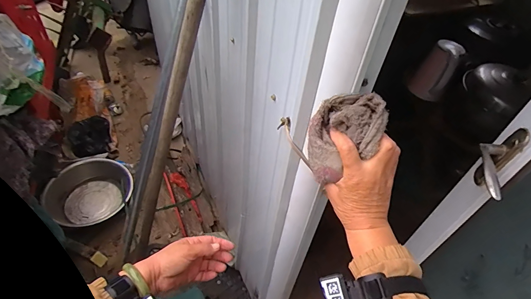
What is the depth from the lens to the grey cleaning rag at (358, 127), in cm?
44.4
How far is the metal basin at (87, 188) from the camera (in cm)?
161.0
